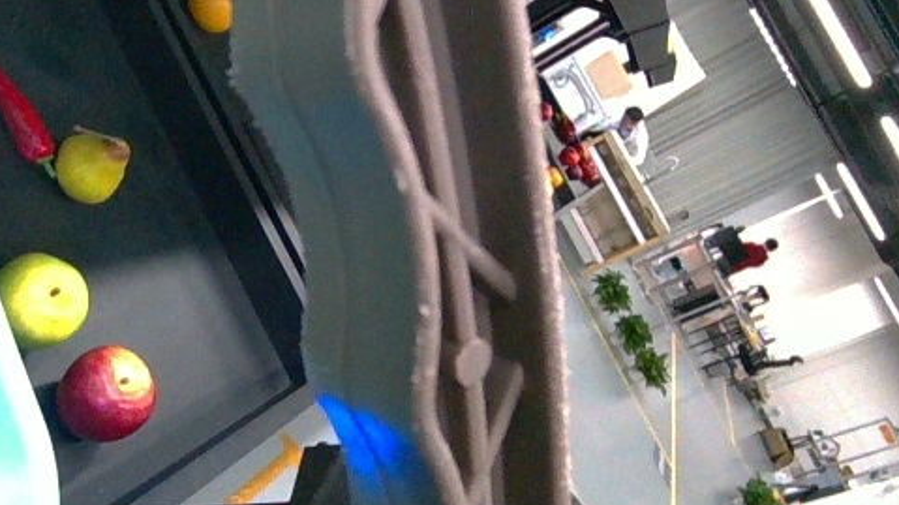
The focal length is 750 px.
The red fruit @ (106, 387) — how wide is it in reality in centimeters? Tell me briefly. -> About 8 cm across.
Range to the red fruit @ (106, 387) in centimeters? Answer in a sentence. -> Its depth is about 63 cm.
